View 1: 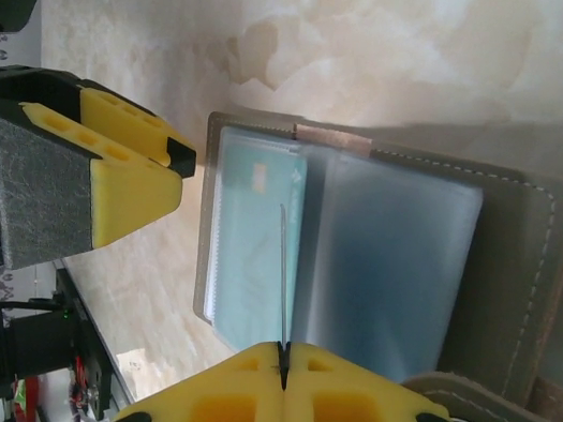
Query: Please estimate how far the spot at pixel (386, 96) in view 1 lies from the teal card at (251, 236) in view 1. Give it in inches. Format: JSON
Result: {"estimate_in": 2.9}
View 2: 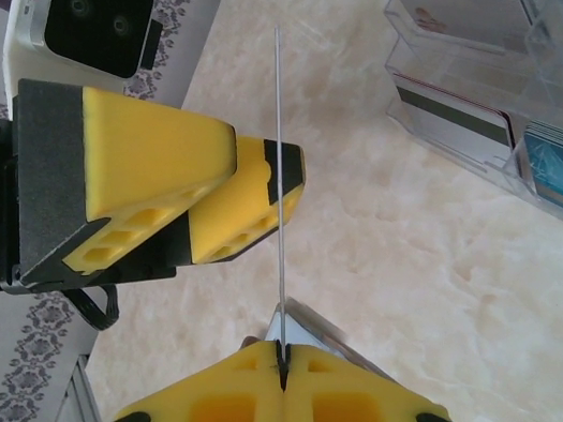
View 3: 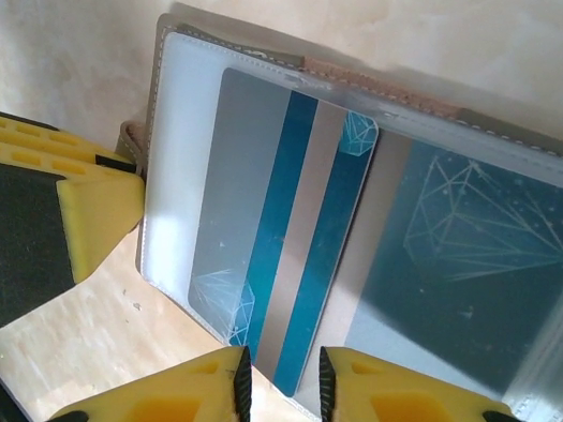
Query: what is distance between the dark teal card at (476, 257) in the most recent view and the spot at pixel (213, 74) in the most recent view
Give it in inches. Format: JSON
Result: {"estimate_in": 3.4}
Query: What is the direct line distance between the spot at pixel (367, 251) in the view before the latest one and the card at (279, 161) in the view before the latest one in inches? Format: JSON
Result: {"estimate_in": 7.4}
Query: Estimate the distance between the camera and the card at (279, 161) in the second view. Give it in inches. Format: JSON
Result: {"estimate_in": 5.5}
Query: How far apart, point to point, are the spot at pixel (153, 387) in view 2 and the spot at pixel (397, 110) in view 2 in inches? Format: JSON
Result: {"estimate_in": 16.6}
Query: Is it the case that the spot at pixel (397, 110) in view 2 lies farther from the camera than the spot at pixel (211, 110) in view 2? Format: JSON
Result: {"estimate": false}
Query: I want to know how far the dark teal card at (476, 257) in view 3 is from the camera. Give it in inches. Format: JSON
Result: {"estimate_in": 3.6}
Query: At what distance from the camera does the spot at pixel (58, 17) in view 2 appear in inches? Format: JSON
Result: {"estimate_in": 6.0}
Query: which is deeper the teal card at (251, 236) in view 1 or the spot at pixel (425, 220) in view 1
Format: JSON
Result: {"estimate": "teal card at (251, 236) in view 1"}
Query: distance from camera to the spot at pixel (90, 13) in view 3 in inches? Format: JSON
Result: {"estimate_in": 6.6}
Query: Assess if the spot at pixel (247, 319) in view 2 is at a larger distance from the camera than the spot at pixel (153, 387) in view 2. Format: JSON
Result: {"estimate": false}
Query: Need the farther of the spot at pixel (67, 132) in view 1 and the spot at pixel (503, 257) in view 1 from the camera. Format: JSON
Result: {"estimate": "spot at pixel (67, 132) in view 1"}
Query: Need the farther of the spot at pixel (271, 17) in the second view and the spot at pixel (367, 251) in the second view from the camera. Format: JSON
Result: {"estimate": "spot at pixel (271, 17) in the second view"}
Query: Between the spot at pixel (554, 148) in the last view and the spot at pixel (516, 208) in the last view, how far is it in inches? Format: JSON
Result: {"estimate_in": 0.6}
